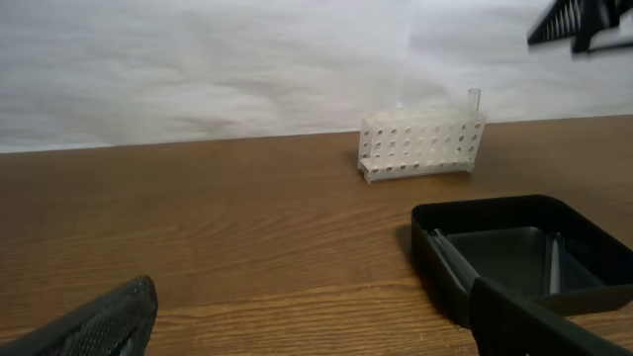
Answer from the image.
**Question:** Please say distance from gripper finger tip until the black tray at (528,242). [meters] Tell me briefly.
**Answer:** Close to 0.368 metres.

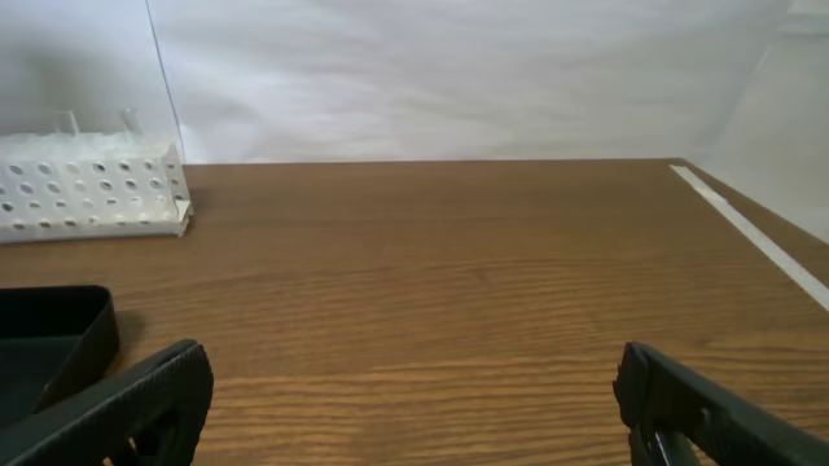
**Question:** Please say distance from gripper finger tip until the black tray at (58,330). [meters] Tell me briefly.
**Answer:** Close to 0.345 metres.

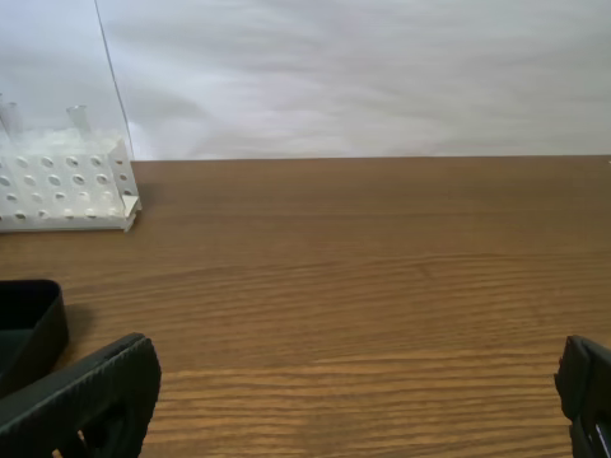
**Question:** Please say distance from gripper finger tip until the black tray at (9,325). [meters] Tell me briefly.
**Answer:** Close to 0.345 metres.

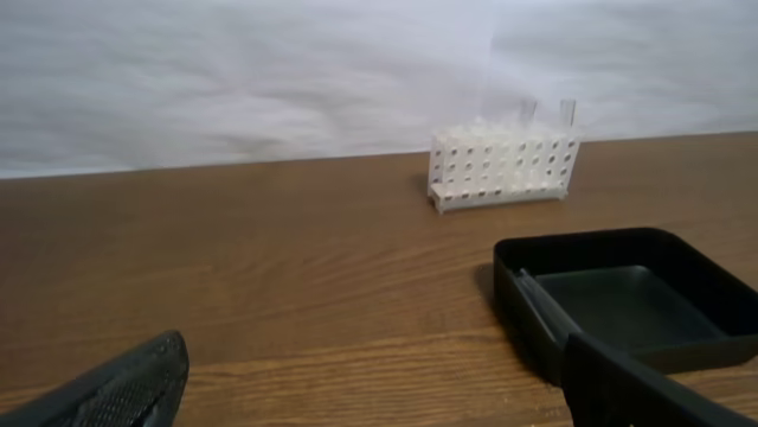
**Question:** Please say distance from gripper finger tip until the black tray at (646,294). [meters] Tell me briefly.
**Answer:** Close to 0.364 metres.

